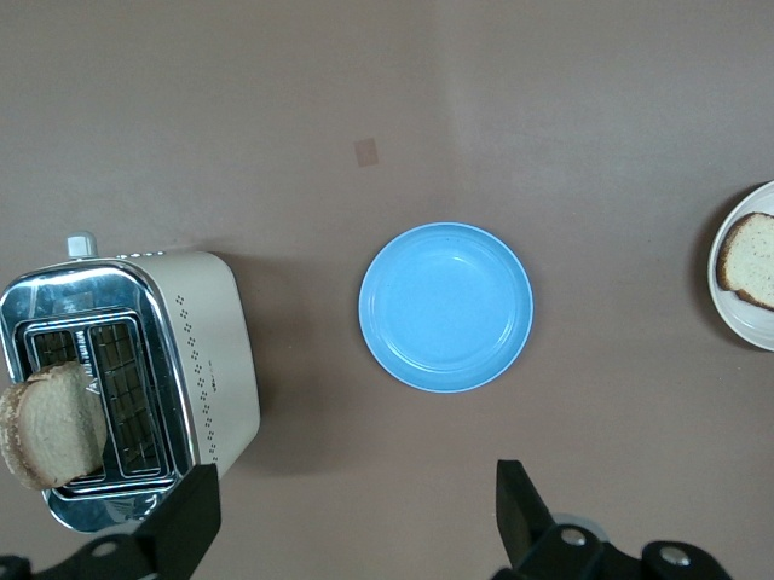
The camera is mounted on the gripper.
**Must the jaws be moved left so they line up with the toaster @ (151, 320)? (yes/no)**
Yes.

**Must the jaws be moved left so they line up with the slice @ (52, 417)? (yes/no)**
Yes.

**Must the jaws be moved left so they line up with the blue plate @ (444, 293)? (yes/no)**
No.

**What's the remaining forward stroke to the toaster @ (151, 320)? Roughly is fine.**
Roughly 23 cm.

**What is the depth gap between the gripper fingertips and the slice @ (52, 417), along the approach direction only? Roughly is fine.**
Estimated 22 cm.

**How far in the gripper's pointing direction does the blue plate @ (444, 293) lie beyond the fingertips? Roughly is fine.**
39 cm or so.

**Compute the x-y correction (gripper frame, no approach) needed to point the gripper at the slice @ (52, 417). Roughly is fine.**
Move the gripper 27 cm to the left and 6 cm down.

